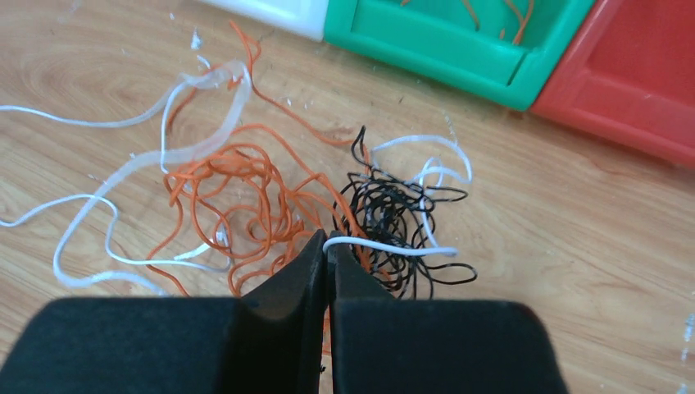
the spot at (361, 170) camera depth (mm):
207
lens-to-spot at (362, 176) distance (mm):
202
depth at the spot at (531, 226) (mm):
198
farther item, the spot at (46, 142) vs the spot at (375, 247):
spot at (46, 142)
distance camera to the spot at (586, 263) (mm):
192
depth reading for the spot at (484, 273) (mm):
191
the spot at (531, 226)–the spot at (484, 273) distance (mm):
39
